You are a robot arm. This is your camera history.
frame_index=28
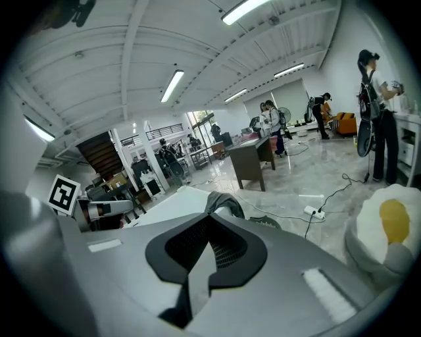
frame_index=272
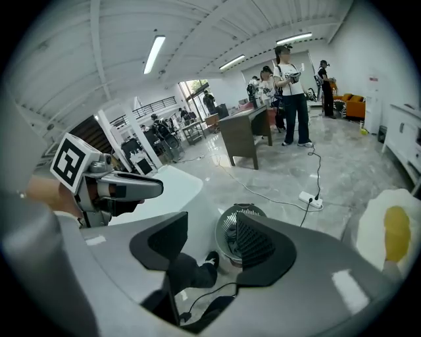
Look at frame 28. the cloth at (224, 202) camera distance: 0.64 m.
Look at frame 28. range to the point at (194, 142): 5.69 m.
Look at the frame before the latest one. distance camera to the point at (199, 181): 2.84 m.
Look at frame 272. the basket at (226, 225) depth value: 0.65 m.
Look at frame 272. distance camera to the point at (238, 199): 1.02 m.
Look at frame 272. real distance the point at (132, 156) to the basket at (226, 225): 2.76 m.
